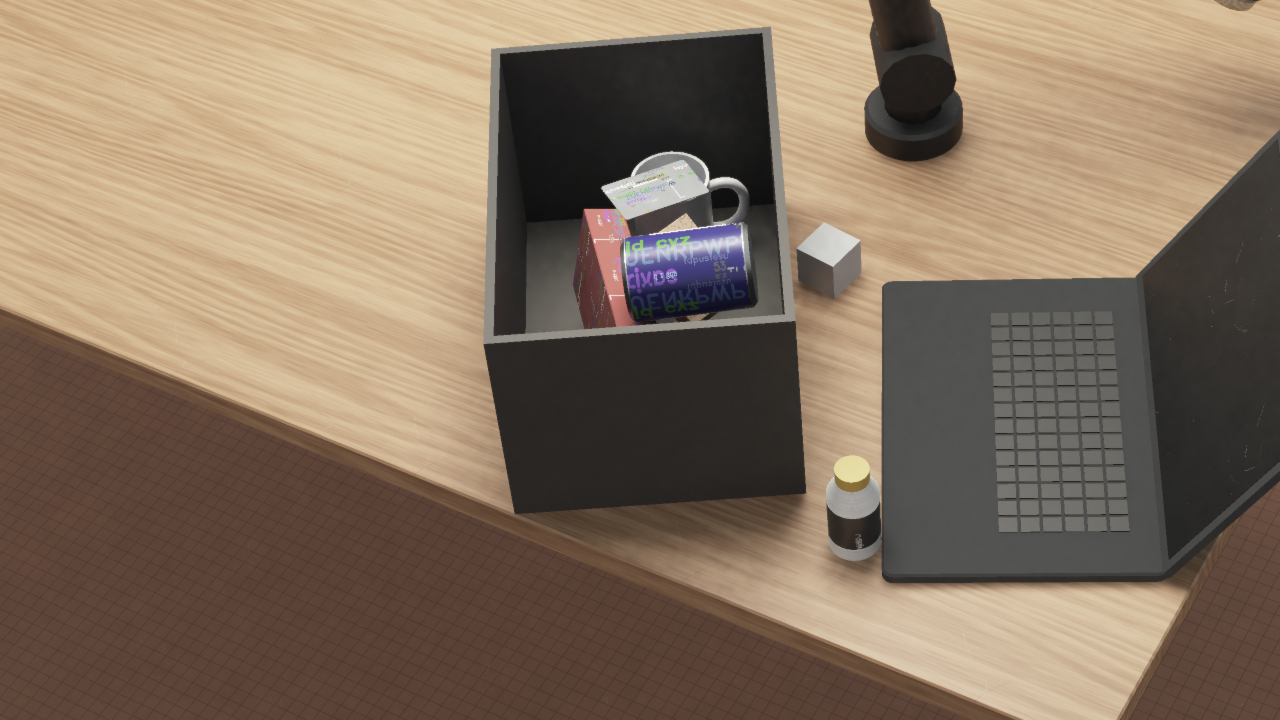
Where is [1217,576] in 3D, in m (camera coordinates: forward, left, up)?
(3.460, -0.734, -0.275)

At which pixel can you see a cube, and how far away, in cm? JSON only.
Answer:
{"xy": [829, 260], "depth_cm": 254.7}

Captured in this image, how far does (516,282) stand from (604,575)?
1.092 m

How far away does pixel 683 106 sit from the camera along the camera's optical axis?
8.433 ft

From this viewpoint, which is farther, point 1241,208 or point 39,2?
point 39,2

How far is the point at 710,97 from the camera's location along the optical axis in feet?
8.409

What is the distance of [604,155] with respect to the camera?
2.614 meters

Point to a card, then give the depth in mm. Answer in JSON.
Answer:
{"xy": [654, 189], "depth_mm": 2506}

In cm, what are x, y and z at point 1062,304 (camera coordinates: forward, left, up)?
(252.6, -39.2, 5.2)

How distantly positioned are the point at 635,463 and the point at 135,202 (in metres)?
0.676

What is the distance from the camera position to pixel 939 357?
249.3cm

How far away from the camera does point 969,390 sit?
246.2 centimetres

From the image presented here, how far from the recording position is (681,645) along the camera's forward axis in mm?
3457

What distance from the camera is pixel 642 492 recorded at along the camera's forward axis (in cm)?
240.5

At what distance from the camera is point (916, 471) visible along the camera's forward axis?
240.1 cm

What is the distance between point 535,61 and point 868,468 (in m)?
0.521

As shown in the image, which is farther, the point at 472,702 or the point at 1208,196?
the point at 472,702

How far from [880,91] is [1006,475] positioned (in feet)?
1.643

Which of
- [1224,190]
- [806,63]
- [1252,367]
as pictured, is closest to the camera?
[1252,367]
